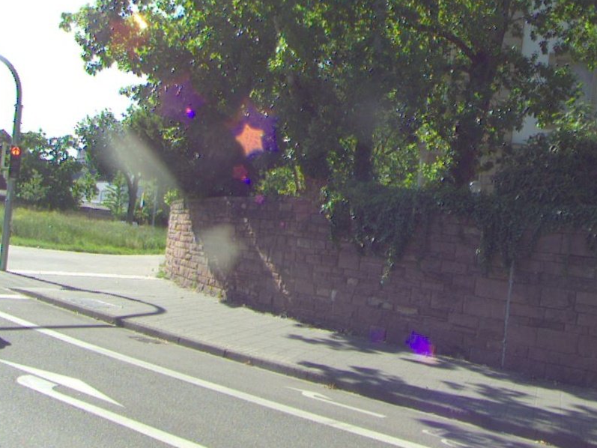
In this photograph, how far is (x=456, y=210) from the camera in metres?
11.9

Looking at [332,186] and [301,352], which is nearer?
[301,352]

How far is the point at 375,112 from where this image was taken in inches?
610

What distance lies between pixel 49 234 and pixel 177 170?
48.0 ft

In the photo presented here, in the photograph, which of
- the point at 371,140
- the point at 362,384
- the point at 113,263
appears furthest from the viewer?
the point at 113,263

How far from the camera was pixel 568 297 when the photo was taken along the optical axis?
10.5m

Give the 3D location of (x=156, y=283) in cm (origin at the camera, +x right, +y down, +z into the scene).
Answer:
(-394, 158, 2042)

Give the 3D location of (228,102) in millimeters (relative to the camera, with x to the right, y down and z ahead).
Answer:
(-1840, -3090, 19729)

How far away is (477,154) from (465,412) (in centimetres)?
1233

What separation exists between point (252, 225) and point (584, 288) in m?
8.06

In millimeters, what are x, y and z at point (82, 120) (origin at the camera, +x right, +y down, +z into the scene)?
(-17140, -7870, 59076)

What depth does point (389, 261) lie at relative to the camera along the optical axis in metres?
12.6

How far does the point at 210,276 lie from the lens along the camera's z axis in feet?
60.5

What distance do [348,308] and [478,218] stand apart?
3220 mm

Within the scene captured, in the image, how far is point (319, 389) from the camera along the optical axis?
29.4 ft

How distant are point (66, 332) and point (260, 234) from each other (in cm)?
627

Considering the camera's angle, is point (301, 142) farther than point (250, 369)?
Yes

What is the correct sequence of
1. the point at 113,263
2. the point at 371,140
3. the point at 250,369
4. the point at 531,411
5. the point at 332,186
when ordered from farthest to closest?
the point at 113,263
the point at 371,140
the point at 332,186
the point at 250,369
the point at 531,411

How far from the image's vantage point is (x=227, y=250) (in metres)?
17.7

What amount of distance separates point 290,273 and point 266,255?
1048 millimetres

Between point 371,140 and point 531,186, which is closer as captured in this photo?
point 531,186

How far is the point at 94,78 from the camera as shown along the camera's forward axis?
14506 mm

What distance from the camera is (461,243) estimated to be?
11.8 metres
